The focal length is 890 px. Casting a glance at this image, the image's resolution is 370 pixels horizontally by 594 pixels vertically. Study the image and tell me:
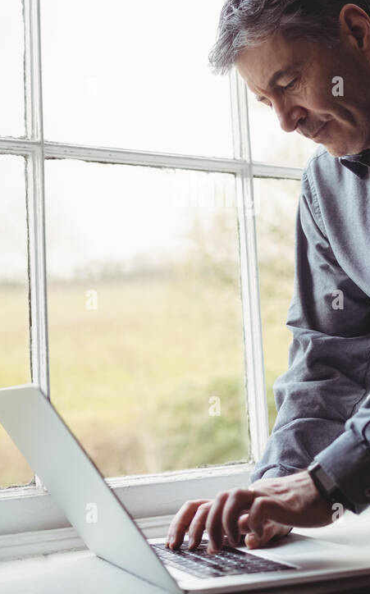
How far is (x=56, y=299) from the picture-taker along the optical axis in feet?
5.47

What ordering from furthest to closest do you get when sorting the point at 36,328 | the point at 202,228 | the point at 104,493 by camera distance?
1. the point at 202,228
2. the point at 36,328
3. the point at 104,493

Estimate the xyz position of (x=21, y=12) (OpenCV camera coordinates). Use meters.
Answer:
(-0.31, -0.54, 1.68)

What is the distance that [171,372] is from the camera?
2047mm

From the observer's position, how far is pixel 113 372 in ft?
6.36

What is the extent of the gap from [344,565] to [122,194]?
891mm

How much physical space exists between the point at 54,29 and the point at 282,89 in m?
0.51

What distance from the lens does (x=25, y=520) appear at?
1.56 m

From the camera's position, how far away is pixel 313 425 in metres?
1.53

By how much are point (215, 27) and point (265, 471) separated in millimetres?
1022

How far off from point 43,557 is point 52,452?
0.40 m

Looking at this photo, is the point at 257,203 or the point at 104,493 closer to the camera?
the point at 104,493

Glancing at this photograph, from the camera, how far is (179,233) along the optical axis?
1.87 m

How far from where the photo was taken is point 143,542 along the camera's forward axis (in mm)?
1097

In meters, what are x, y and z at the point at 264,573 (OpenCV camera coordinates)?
(0.10, 0.35, 1.15)

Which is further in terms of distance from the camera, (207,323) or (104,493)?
(207,323)

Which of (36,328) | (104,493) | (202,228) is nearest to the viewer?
(104,493)

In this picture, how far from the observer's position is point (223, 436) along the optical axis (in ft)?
6.27

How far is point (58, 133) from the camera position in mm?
1705

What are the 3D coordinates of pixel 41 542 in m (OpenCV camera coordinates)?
(-0.24, 0.41, 1.55)

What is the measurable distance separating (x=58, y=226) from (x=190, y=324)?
0.46 metres

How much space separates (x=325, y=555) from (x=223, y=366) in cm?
75

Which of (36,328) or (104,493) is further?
(36,328)
